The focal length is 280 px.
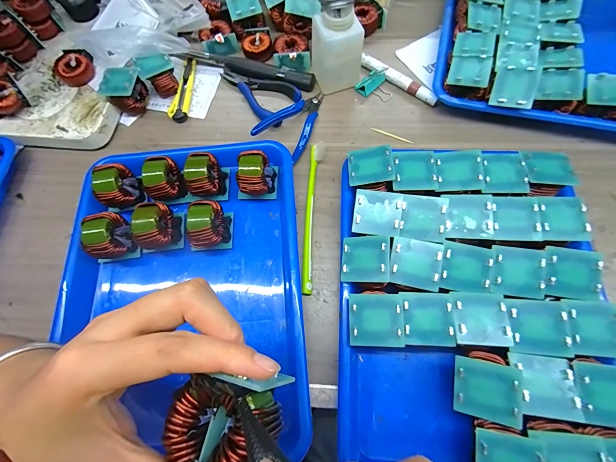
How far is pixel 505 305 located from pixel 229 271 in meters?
0.273

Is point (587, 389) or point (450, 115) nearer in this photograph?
point (587, 389)

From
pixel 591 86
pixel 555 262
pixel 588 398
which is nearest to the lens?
pixel 588 398

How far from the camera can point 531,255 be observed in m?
0.264

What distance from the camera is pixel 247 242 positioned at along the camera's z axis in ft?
1.084

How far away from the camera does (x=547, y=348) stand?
0.781 feet

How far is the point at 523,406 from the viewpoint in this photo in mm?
221

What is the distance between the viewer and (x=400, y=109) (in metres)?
0.391

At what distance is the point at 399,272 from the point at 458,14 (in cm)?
40.0

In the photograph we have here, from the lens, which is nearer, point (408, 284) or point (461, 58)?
point (408, 284)

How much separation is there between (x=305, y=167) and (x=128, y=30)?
0.904 ft

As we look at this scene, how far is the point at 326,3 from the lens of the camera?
0.320 meters

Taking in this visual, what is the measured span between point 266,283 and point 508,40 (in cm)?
43.0

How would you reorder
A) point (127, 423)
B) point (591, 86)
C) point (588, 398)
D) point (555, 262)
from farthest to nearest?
point (591, 86) → point (555, 262) → point (588, 398) → point (127, 423)

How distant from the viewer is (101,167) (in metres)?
0.318

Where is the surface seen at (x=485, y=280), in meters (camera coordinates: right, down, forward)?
(0.163, 0.046, 0.261)

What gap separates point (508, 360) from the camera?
0.786 ft

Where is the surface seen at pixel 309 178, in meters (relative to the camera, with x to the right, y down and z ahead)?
(0.001, -0.066, 0.355)

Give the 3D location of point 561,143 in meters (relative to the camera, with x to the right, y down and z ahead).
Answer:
(0.325, -0.112, 0.362)

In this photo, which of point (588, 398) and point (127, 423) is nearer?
point (127, 423)

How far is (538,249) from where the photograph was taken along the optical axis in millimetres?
268

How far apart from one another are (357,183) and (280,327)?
0.564 ft

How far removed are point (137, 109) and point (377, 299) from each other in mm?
403
